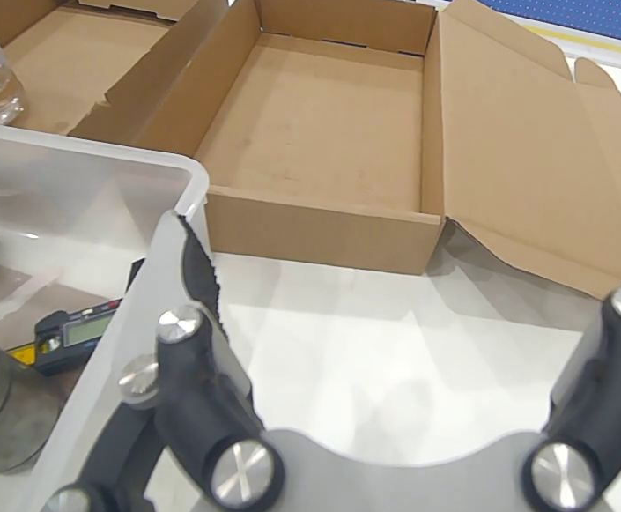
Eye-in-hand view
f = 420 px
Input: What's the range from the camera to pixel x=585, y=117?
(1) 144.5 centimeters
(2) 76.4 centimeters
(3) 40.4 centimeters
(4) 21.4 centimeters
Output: 3
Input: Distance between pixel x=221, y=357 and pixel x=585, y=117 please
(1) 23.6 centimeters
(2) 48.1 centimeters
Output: 2
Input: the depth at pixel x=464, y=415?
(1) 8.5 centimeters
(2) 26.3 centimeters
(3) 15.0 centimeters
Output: 2
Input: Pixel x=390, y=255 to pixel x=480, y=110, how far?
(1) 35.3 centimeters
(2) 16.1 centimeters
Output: 2
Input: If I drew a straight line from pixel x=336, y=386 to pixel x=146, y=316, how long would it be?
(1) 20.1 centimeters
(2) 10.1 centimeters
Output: 1
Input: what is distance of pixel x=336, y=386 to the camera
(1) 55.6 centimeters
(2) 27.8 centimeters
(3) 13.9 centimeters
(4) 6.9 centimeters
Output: 2
